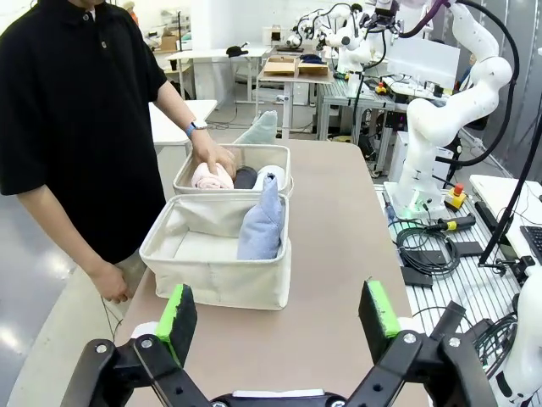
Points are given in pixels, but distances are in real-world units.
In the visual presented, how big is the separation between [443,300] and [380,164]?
2.100m

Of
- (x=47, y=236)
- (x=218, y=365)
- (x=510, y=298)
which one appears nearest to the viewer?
(x=218, y=365)

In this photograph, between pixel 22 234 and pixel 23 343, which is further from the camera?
pixel 22 234

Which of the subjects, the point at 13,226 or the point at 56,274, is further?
the point at 13,226

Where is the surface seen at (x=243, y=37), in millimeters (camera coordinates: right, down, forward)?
(-382, -2448, 3970)

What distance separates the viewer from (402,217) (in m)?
1.052

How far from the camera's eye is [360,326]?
0.556 meters

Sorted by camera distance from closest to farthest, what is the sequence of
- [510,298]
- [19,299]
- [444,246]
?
[510,298]
[444,246]
[19,299]

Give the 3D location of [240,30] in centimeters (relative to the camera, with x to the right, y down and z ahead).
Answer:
(-41.6, -254.2, 389.8)

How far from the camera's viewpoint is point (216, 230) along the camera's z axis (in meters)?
0.736

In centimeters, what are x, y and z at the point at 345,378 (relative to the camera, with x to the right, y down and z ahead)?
(13.4, 30.0, 47.0)

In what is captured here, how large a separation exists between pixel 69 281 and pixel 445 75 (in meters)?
3.397

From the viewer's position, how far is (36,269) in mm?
1743

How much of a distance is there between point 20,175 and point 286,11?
4.172 m

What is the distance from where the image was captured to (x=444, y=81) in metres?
2.295

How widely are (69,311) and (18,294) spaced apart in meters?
0.537

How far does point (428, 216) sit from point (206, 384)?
941mm

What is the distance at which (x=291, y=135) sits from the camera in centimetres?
329.7

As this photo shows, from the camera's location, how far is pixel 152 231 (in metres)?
0.608

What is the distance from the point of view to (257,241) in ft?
2.008

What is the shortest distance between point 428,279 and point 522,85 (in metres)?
3.302

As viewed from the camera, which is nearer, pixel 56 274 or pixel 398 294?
pixel 398 294

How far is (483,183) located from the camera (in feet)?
3.708
